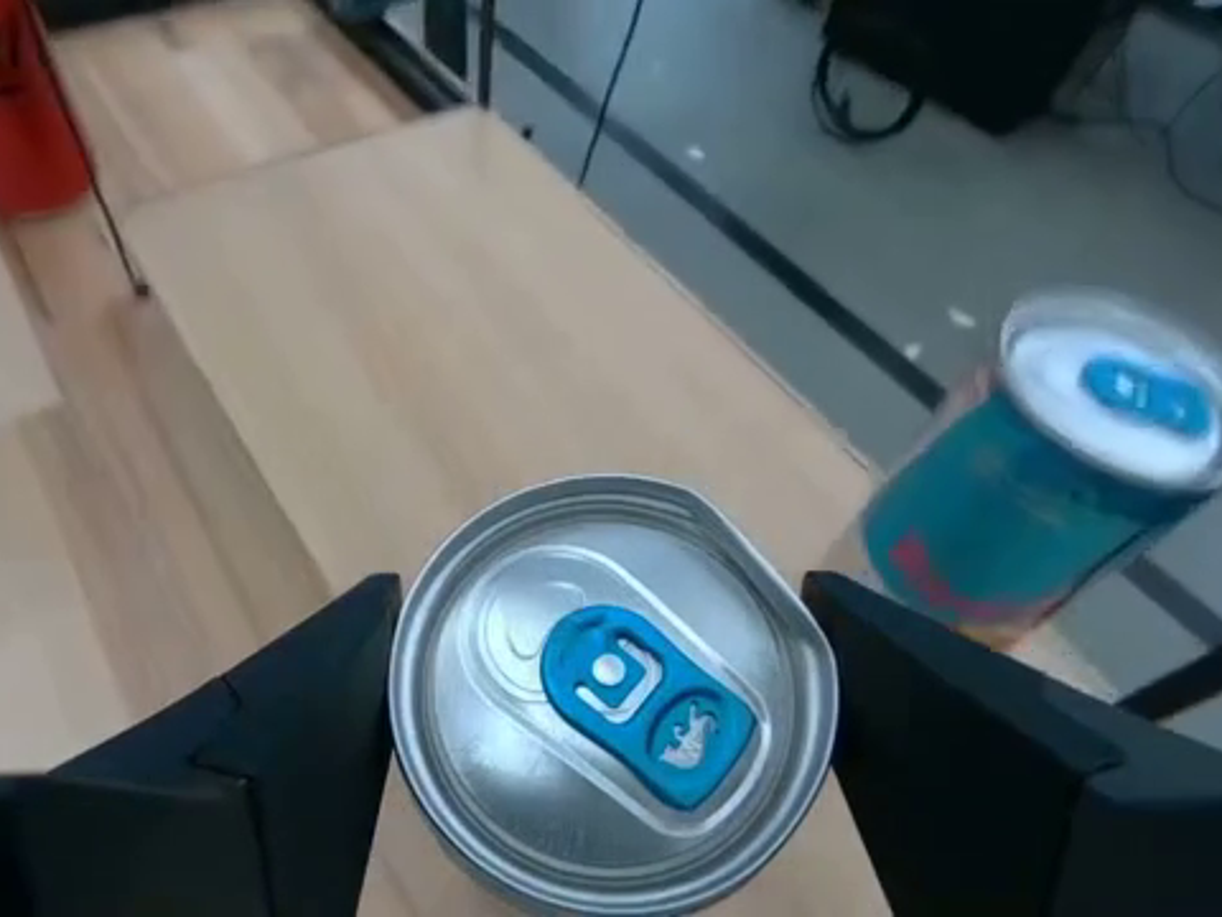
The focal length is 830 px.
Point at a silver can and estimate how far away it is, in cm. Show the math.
Location: (612, 666)
Opposite edges: (446, 541), (764, 860)
Apparent size = sqrt((764 - 446)^2 + (860 - 541)^2) = 450 px
Real size ≈ 4.8 cm
Depth = focal length * real size / apparent size = 830 * 4.8 / 450 = 8.9 cm
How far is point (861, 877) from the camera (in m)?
0.241
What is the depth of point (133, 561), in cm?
32.6
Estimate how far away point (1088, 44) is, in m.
2.178
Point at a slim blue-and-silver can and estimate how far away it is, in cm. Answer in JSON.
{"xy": [1098, 431], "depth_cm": 16.7}
